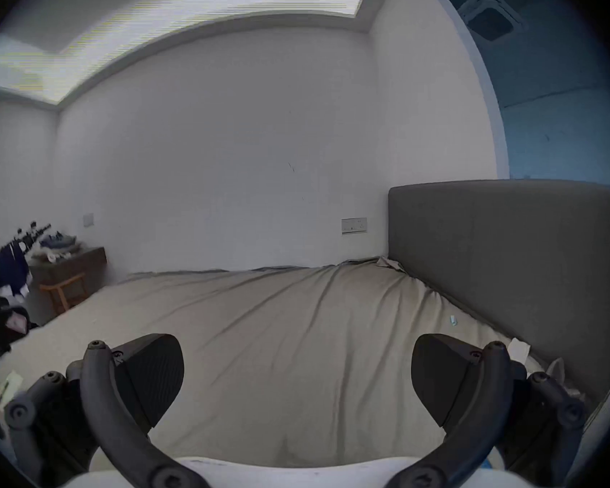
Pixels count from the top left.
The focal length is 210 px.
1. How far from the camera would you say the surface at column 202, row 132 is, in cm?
Depth: 110.0 centimetres.
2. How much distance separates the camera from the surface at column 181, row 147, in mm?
It's 1104 millimetres away.
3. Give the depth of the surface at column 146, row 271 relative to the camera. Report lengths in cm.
Its depth is about 125.0 centimetres.
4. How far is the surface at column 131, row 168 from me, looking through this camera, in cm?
Approximately 107.8 centimetres.
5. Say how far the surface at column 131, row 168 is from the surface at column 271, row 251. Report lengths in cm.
The distance is about 123.1 centimetres.
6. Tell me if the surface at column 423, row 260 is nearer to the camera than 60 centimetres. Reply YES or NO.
NO
